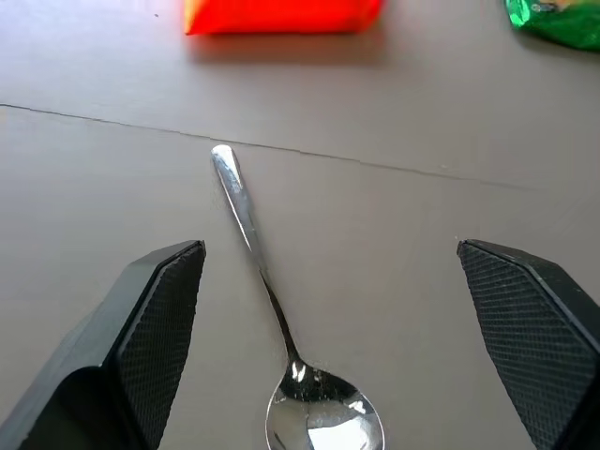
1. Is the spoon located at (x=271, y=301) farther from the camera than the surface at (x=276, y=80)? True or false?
False.
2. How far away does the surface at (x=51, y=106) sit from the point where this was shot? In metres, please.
~0.206 metres.
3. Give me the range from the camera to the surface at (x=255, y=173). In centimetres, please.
~20.4 centimetres.
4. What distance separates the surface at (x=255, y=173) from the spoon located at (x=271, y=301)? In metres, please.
~0.075 metres.
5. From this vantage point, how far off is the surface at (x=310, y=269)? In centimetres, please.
~17.8 centimetres.
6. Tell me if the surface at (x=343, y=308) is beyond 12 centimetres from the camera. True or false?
True.
